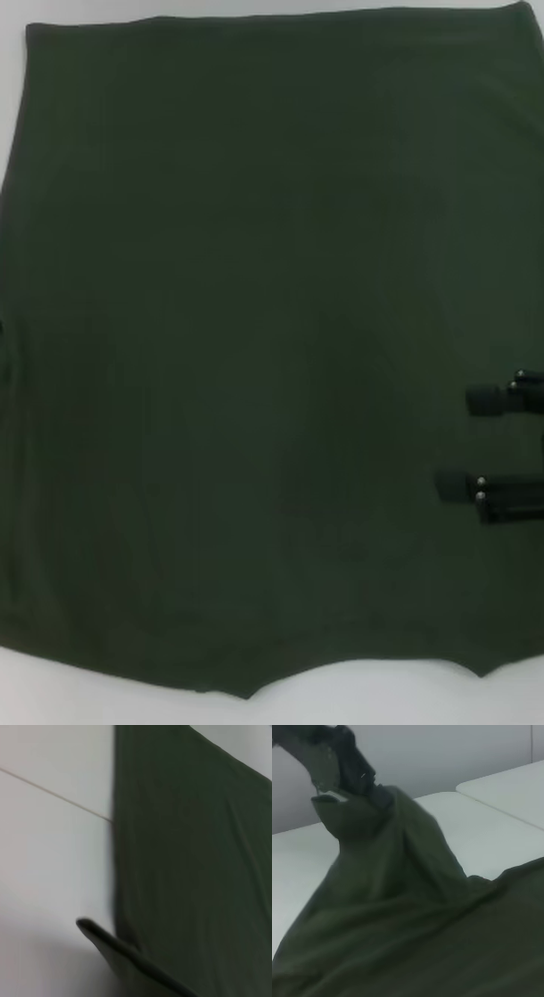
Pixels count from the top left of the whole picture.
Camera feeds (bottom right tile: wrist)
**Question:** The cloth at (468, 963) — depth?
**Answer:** about 434 mm

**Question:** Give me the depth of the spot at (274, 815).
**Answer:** about 833 mm

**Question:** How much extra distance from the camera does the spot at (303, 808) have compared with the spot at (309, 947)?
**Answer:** about 371 mm

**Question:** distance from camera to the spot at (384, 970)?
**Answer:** about 436 mm

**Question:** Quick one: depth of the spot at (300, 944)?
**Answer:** about 483 mm

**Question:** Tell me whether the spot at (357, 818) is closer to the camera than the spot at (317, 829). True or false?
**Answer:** true

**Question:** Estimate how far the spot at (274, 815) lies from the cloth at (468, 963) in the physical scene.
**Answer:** about 497 mm

